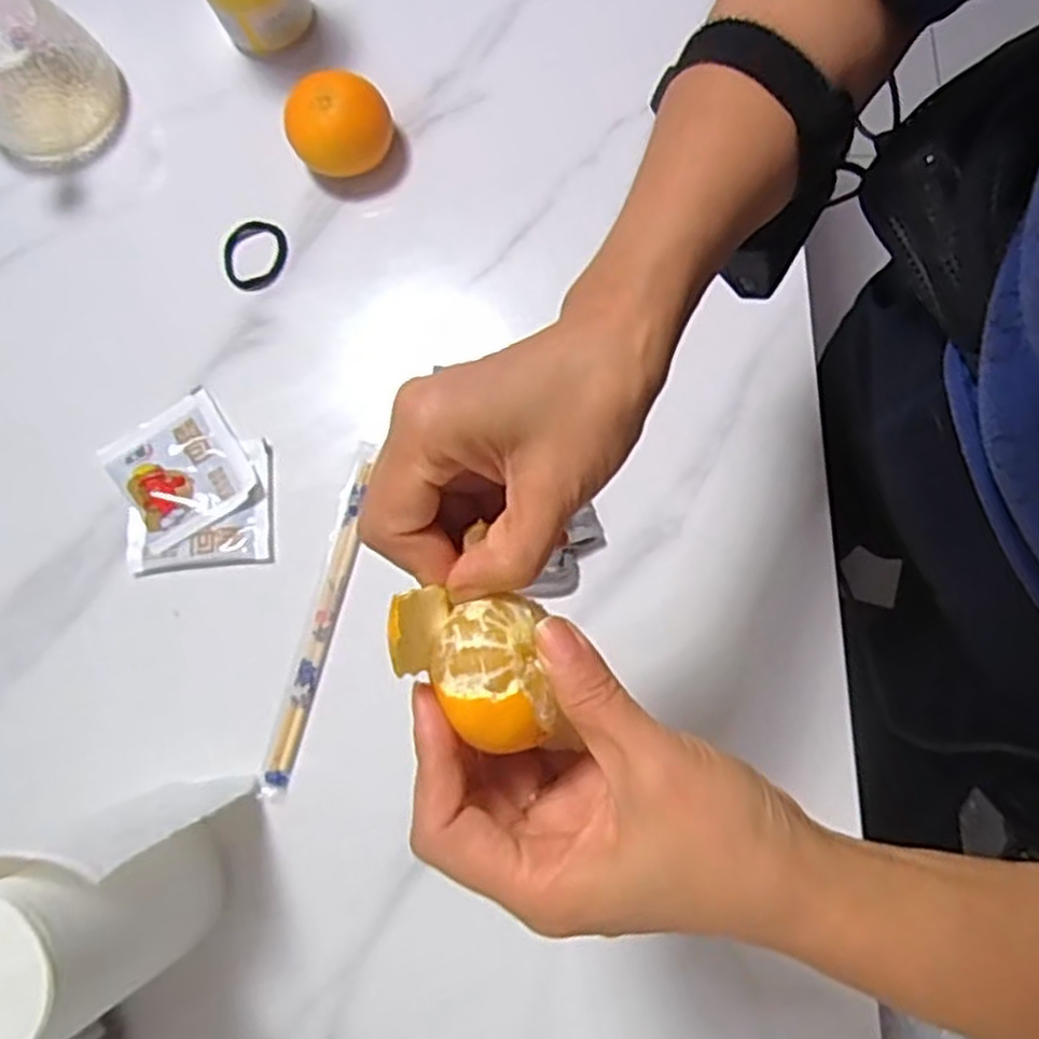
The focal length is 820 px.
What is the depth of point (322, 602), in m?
0.50
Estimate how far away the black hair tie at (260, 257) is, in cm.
56.7
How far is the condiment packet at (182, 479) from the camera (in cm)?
52.3
